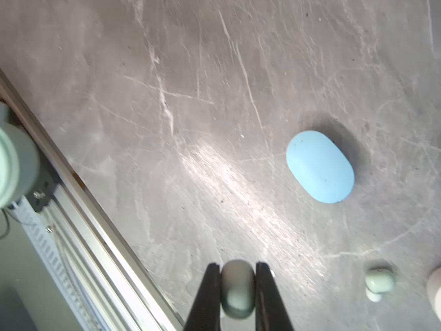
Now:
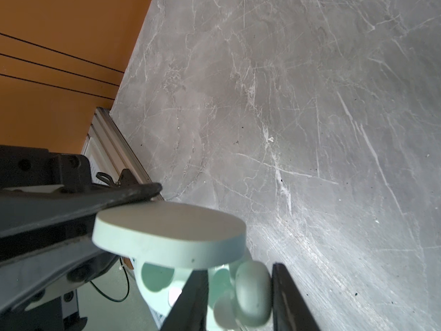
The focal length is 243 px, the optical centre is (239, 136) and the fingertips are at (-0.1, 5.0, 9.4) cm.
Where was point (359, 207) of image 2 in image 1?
[229, 124]
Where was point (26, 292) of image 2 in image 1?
out of view
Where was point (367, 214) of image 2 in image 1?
[235, 130]
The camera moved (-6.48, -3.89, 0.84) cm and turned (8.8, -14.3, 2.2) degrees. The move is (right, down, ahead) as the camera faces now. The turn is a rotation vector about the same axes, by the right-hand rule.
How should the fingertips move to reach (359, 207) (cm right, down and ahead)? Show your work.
Match in image 1: (229, 124)
Lens distortion: small
Without the rotation = (229, 124) rotated by (-8.8, 14.3, -2.2) degrees = (291, 161)
Disparity in x = 291 - 359 = -68 px
Pixels from centre = 291 - 239 = 52 px
Depth = (focal length · move right - pixels from centre · move ahead) / disparity = (243 · (-6.48) - 52 · 0.84) / (-68) = (-1574.64 - 43.68) / (-68) = -1618.32 / (-68) = 23.8 cm
Right of the camera ≈ 11.8 cm
Down from the camera ≈ 6.5 cm
From the fingertips = (right, down, depth) - fingertips = (11.8, 6.5, 23.8) - (-0.1, 5.0, 9.4) = (11.9, 1.5, 14.4) cm
If I closed now, would that point be between the fingertips? no
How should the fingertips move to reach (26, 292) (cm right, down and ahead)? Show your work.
Match in image 1: out of view, so can't triangulate
Estimated depth ≈ 9.0 cm
Right of the camera ≈ -7.9 cm
Down from the camera ≈ 5.4 cm
From the fingertips = (right, down, depth) - fingertips = (-7.9, 5.4, 9.0) - (-0.1, 5.0, 9.4) = (-7.8, 0.4, -0.4) cm
If I closed now, would that point be between the fingertips? no
